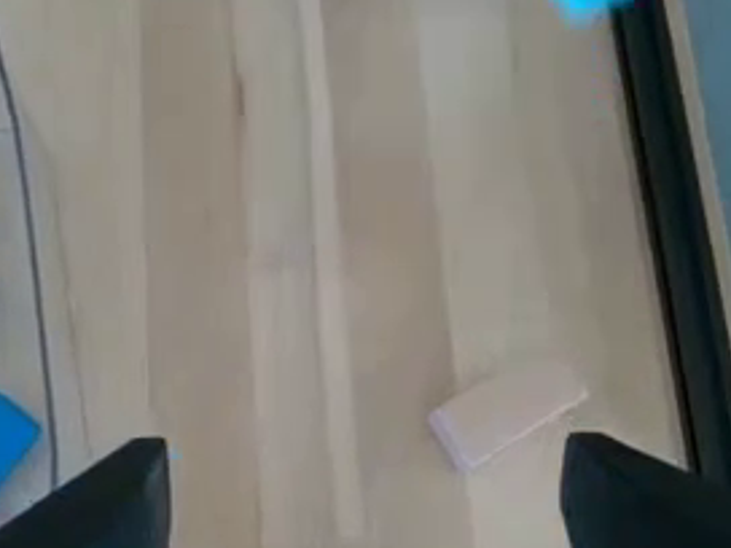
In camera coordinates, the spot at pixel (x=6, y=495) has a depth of 38 cm.
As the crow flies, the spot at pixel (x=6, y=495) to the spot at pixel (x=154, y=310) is 11 cm.
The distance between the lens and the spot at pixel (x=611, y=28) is 47 cm.
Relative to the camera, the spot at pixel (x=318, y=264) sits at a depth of 43 cm.
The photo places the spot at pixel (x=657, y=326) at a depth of 42 cm.
